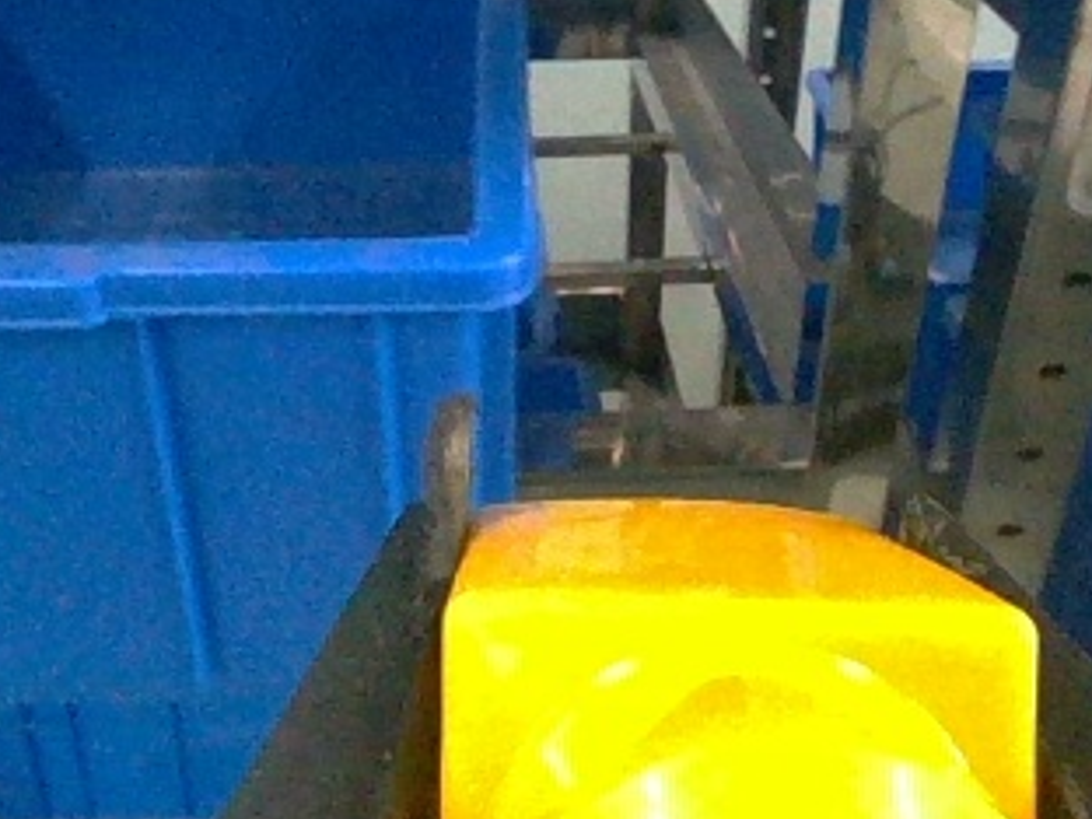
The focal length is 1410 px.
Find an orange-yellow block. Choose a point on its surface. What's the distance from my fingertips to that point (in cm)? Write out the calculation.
Where the fingertips would meet: pixel (660, 559), depth ≈ 10.0 cm
Orange-yellow block: pixel (736, 806), depth ≈ 6.4 cm
Forward = object depth - fingertip depth = 6.4 - 10.0 = -3.6 cm
Right of the fingertips ≈ 0.0 cm
Down from the fingertips ≈ 0.3 cm
Total distance = sqrt(forward^2 + right^2 + down^2) = sqrt((-3.6)^2 + 0.0^2 + 0.3^2) = 3.6 cm
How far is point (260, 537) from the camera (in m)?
0.426
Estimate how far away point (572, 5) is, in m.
1.232
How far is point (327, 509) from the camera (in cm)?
42.2
